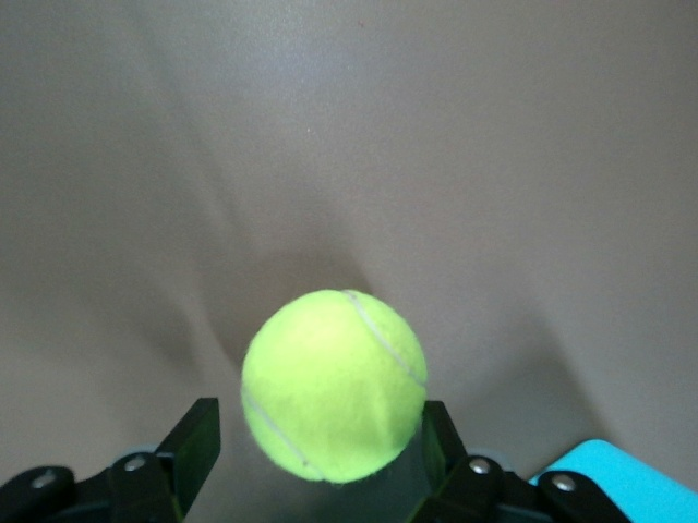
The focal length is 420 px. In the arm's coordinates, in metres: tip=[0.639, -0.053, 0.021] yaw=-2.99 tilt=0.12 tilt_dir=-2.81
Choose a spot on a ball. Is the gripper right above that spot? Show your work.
Ball: pixel (333, 399)
Where the gripper would land: (323, 416)
Gap right in the image: about 0.001 m
Gap up in the image: about 0.022 m
Image right, in the arm's axes = (cos(yaw), sin(yaw)) = (cos(-2.99), sin(-2.99)) = (-0.989, -0.151)
Image up, in the arm's axes = (-sin(yaw), cos(yaw)) = (0.151, -0.989)
Move = gap right * image right + gap up * image up = 0.001 * (-0.989, -0.151) + 0.022 * (0.151, -0.989) = (0.002, -0.022) m
Target = tip + move = (0.639, -0.053) + (0.002, -0.022) = (0.641, -0.075) m
Length of the move = sqrt(0.002^2 + (-0.022)^2) = 0.022 m
Lined up (within 0.02 m)? 0.022 >= 0.02, so no
